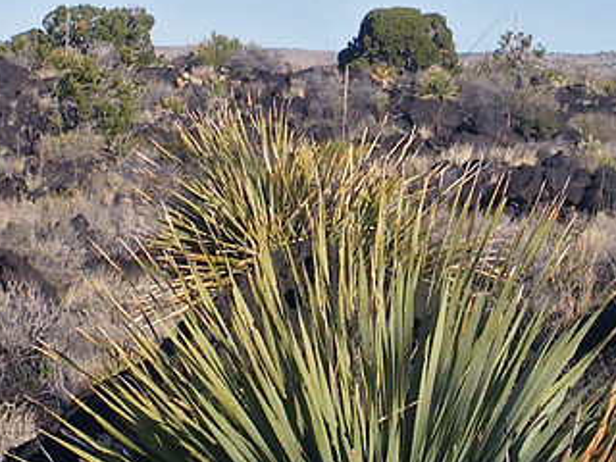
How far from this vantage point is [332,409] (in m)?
3.62

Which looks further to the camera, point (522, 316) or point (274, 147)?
point (274, 147)

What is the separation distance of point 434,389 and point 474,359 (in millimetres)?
132

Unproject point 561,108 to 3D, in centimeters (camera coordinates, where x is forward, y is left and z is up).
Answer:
(3150, -546, 265)

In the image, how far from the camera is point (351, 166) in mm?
7980

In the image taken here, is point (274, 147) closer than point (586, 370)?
No

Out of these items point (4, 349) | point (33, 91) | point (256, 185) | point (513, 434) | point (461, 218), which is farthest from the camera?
point (33, 91)

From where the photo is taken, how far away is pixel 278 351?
3.86 meters

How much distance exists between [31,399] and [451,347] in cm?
594

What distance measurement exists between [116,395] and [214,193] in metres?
4.10

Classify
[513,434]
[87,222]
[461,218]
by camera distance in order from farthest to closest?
[87,222] → [461,218] → [513,434]

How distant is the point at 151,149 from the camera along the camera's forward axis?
74.6ft

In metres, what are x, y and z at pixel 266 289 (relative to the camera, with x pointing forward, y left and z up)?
(3.89, 0.11, -0.16)

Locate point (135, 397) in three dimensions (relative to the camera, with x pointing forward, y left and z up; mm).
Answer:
(4123, 492, -474)

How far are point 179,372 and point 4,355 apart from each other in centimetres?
707

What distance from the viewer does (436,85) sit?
3217 centimetres

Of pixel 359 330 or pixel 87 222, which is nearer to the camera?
pixel 359 330

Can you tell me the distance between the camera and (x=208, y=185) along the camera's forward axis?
8.45 m

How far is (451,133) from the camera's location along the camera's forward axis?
86.1ft

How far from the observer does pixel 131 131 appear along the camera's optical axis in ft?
79.2

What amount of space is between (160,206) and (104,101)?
1589 centimetres

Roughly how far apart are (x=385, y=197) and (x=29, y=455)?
8.27 ft

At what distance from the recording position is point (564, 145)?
2632 centimetres
